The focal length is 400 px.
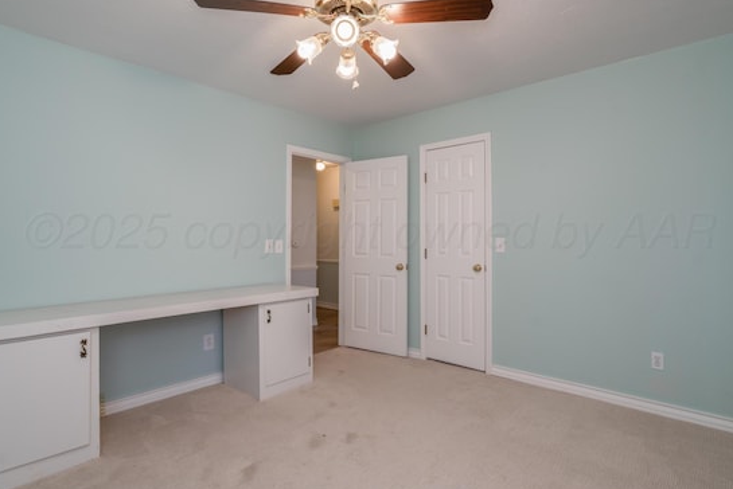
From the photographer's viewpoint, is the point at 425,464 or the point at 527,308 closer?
the point at 425,464

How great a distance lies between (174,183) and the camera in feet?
9.97

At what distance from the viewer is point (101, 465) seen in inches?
83.0

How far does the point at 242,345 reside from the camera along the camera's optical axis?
10.2 ft

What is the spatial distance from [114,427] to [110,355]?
0.49 metres

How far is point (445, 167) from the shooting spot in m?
3.76

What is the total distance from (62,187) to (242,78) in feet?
4.69

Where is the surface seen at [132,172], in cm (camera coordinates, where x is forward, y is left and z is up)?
(282, 165, 51)

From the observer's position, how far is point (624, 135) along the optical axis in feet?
9.18

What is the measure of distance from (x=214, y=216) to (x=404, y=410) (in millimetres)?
2093

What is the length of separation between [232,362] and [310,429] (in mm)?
1074

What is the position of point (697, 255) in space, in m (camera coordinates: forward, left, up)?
(2.56, -2.13, -0.07)

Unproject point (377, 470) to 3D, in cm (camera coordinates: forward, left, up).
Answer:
(204, -6, -114)

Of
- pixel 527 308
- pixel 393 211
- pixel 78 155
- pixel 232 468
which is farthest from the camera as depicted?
pixel 393 211

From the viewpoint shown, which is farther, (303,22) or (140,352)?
(140,352)

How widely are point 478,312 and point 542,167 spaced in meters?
1.34

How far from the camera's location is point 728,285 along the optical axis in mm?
2460

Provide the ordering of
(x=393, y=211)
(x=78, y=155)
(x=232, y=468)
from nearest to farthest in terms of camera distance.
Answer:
(x=232, y=468) → (x=78, y=155) → (x=393, y=211)

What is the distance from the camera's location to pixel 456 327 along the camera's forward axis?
3.69m

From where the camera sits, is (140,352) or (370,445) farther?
(140,352)

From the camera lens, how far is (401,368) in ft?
11.9

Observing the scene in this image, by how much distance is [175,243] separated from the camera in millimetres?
3061

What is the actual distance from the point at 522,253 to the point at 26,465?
11.0ft
